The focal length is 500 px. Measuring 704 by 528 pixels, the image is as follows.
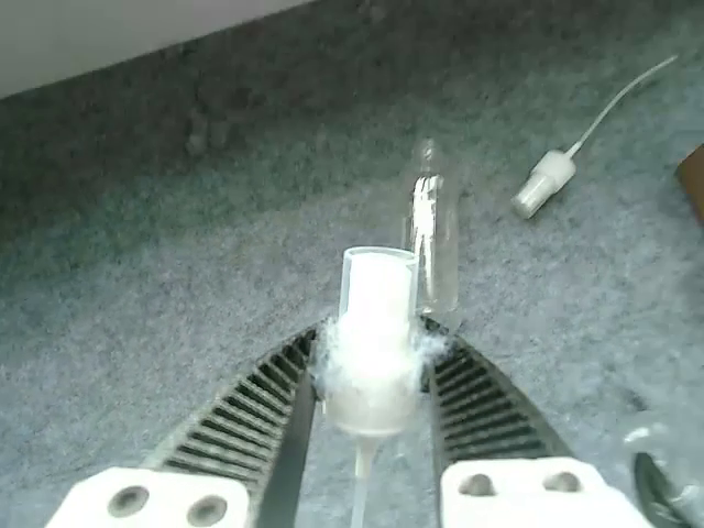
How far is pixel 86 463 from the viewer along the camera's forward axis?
1.061 feet

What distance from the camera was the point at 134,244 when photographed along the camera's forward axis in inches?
14.06

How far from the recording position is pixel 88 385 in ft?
1.102

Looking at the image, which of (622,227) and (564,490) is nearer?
(564,490)

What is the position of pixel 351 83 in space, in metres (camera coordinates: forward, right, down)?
(0.371, -0.001, -0.135)

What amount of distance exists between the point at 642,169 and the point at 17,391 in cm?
45.3

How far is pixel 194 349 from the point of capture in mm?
336

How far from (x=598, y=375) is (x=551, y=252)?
0.083m

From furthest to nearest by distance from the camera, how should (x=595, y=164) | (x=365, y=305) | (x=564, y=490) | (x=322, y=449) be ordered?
(x=595, y=164)
(x=322, y=449)
(x=365, y=305)
(x=564, y=490)

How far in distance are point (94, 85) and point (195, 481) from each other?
0.399m

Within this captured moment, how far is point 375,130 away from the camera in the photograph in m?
0.362

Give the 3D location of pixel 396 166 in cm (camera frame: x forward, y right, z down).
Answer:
(35.4, 3.2, -7.0)

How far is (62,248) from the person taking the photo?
1.185 feet

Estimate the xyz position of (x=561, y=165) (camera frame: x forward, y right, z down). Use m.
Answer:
(0.325, 0.136, -0.064)

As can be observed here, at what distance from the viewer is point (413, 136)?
358 mm

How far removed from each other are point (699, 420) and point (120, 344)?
0.373 metres

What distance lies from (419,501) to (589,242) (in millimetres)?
198

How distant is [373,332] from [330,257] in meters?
0.227

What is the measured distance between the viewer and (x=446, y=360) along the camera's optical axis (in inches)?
4.63

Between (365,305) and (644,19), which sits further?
(644,19)

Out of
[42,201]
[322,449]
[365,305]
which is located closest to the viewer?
[365,305]

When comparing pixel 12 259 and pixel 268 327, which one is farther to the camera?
pixel 12 259

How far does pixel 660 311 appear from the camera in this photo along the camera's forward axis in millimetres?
317
